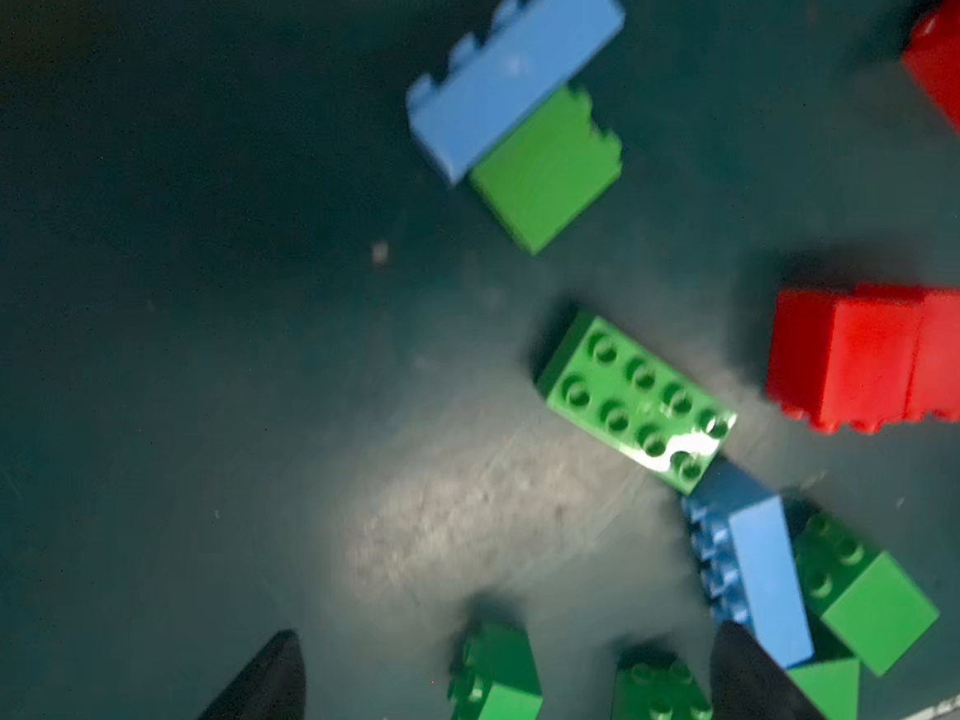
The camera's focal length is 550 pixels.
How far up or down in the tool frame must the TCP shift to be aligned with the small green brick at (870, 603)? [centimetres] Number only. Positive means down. 8.8
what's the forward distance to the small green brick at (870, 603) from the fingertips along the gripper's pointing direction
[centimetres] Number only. 7.7
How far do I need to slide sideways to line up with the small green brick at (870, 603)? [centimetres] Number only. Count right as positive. 13.7
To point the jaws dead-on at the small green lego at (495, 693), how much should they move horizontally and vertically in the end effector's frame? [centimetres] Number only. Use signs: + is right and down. (-0.1, 10.2)
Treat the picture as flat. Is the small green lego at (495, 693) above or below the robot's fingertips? below
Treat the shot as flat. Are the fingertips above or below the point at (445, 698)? above
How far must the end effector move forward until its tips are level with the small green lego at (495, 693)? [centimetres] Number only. 5.6
